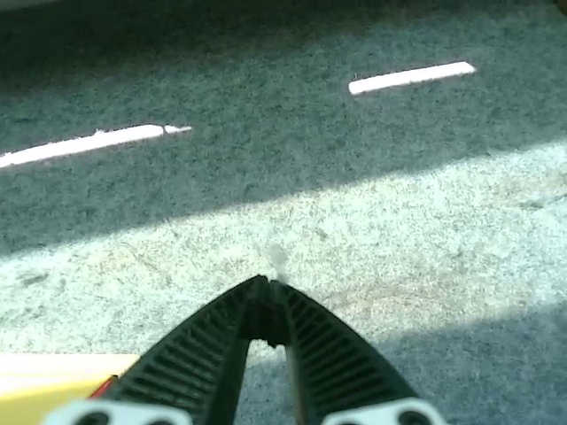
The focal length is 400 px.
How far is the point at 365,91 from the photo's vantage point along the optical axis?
0.903ft

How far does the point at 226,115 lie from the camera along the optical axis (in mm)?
272

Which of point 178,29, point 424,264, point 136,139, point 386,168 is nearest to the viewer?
point 424,264

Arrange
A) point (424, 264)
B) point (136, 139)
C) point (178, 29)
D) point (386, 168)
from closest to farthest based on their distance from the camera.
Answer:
point (424, 264) < point (386, 168) < point (136, 139) < point (178, 29)

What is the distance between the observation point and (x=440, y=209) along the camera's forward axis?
0.23 m

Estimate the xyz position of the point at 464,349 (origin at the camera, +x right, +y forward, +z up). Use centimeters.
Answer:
(8.3, 19.6, -6.7)

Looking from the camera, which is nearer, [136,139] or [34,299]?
[34,299]

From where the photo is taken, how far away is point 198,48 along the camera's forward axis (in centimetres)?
30.4

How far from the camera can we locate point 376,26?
0.997 ft

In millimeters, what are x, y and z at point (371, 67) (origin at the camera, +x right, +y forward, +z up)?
(55, 285, 103)

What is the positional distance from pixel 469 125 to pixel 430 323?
13.3 centimetres

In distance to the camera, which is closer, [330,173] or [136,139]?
[330,173]

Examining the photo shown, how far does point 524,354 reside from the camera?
0.633 ft

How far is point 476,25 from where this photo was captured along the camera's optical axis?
30.0 cm

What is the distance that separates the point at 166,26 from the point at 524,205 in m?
0.29

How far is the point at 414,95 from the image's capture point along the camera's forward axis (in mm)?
272

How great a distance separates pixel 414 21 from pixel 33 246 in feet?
0.99

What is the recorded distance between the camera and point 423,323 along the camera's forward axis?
0.665 ft

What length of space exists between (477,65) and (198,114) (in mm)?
197

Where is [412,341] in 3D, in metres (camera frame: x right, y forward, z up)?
(0.059, 0.199, -0.064)

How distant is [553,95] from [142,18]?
311 mm

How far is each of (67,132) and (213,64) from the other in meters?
0.11

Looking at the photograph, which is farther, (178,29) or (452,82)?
(178,29)
